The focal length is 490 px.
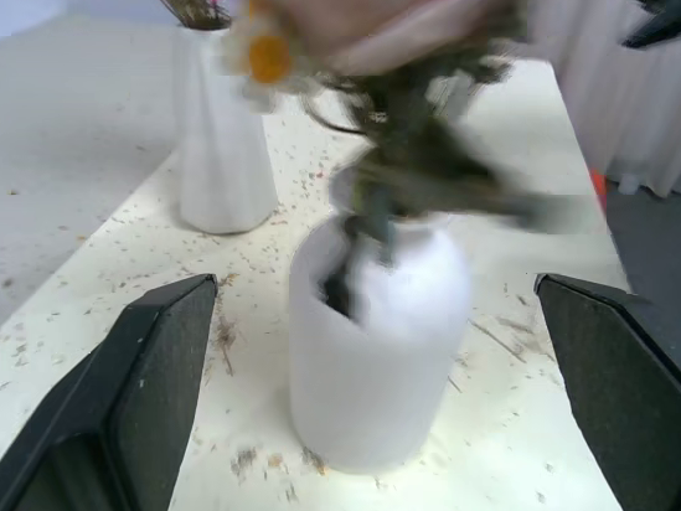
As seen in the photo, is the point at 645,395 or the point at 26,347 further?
the point at 26,347

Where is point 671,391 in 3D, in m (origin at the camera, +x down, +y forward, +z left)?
(0.018, 0.066, -0.044)

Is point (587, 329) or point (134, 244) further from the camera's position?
point (134, 244)

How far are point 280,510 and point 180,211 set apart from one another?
227mm

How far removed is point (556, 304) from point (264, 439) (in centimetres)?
18.6

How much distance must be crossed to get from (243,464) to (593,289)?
197 millimetres

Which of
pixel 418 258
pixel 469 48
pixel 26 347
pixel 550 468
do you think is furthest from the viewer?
pixel 26 347

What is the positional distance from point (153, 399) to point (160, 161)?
416 millimetres

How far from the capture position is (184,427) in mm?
84

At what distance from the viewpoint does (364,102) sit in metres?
0.13

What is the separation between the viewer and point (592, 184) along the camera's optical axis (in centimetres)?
44.9

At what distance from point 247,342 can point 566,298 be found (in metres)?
0.23

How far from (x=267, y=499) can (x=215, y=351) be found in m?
0.09

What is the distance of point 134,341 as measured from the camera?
0.232 feet

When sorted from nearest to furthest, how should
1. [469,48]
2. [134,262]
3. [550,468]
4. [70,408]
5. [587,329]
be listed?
1. [70,408]
2. [587,329]
3. [469,48]
4. [550,468]
5. [134,262]

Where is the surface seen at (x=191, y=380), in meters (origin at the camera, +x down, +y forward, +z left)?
(0.023, 0.089, 0.027)

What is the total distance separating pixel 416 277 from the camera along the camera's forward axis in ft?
0.56

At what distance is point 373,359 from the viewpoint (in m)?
0.18

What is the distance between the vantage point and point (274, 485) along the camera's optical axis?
0.741 ft

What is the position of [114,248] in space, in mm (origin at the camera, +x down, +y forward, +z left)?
(-5, 351, 164)

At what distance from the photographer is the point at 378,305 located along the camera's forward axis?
170 mm

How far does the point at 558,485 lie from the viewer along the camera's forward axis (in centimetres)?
23.4

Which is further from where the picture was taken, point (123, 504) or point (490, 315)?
point (490, 315)
